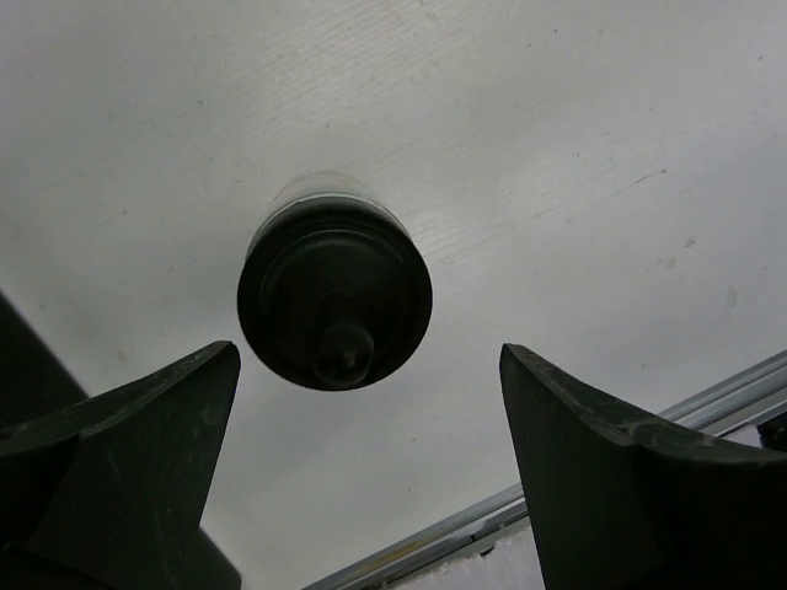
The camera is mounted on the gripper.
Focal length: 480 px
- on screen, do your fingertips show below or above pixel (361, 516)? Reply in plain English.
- In the image, the fingertips are above pixel (361, 516).
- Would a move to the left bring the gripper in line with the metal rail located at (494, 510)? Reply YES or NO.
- NO.
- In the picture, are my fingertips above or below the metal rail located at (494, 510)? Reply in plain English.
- The fingertips appear above the metal rail located at (494, 510) in the picture.
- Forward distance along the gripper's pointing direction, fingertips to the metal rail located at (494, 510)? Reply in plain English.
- About 0.016 m, forward only.
